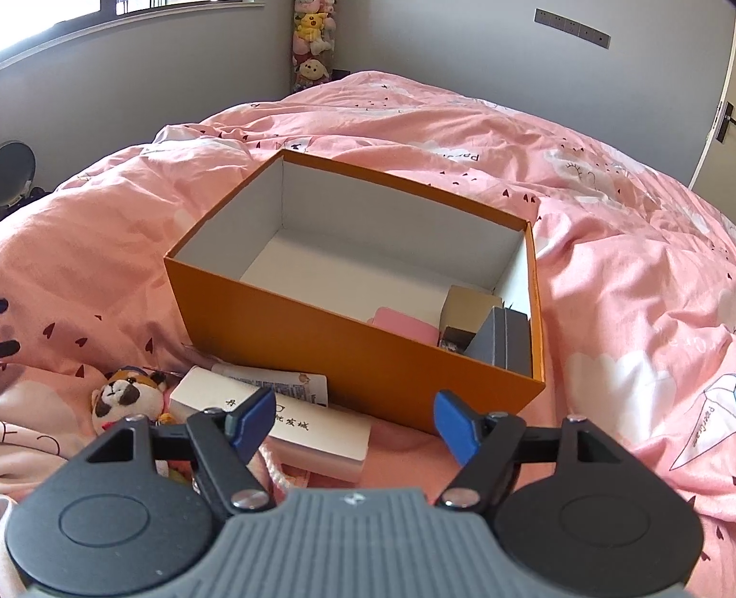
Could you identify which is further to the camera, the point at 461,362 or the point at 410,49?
the point at 410,49

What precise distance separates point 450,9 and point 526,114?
41.85 inches

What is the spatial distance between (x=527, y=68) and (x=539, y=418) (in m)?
2.043

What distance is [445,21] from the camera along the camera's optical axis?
62.26 inches

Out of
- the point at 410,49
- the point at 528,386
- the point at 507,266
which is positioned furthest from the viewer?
the point at 410,49

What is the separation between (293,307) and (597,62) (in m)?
2.171

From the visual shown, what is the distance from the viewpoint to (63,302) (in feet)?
0.790

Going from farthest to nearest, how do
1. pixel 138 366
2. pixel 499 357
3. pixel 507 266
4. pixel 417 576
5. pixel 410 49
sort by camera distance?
1. pixel 410 49
2. pixel 507 266
3. pixel 138 366
4. pixel 499 357
5. pixel 417 576

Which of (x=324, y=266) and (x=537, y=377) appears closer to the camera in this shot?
(x=537, y=377)

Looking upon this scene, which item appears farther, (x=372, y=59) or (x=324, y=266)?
(x=372, y=59)

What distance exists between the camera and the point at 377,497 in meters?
0.056

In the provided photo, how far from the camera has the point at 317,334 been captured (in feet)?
0.819

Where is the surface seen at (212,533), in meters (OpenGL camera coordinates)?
(-0.024, -0.037, -0.044)

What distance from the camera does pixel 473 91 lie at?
180.1 cm

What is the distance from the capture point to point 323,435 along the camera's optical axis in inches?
10.00

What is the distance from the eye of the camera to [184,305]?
0.276 meters

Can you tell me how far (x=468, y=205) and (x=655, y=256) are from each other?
0.287 m

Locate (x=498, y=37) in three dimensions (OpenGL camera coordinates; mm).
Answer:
(748, 1479, -1521)

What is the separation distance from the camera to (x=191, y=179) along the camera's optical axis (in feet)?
1.392

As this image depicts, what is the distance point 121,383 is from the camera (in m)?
0.227

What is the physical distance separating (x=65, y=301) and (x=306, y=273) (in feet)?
0.896

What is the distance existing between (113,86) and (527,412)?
1701 mm

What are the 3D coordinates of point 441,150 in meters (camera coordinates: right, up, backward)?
(0.163, 0.326, -0.729)
